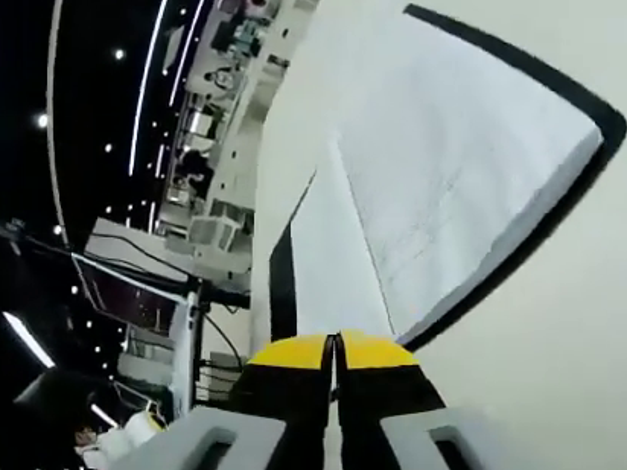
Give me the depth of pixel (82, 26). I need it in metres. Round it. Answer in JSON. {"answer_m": 2.34}
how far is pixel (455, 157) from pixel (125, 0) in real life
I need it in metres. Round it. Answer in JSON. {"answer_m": 4.71}
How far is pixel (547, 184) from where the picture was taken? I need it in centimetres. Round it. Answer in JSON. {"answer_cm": 13}
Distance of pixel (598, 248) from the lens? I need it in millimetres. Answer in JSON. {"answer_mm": 107}
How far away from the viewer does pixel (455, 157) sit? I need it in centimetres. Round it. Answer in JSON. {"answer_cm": 20}
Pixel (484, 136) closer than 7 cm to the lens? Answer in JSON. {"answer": false}
